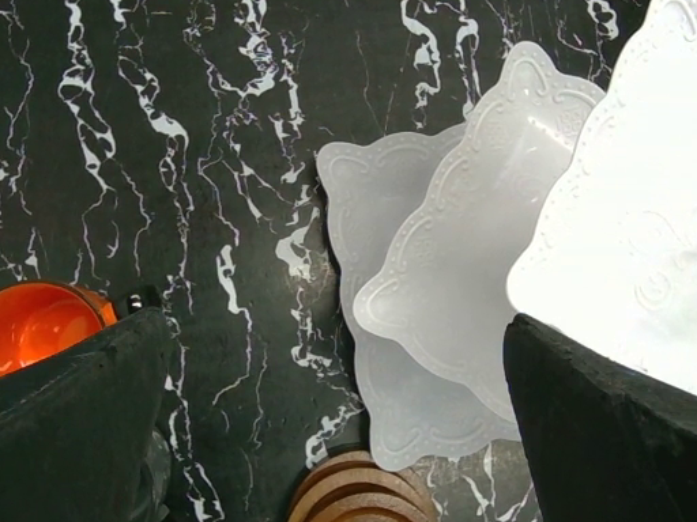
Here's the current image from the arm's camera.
Tell me how far into the scene the orange cup sits, measured from the camera. (Unit: cm)
40.1
The gripper needs to line up with the orange cup; what side-to-side move does that take, in cm? Count right as positive.
-20.6
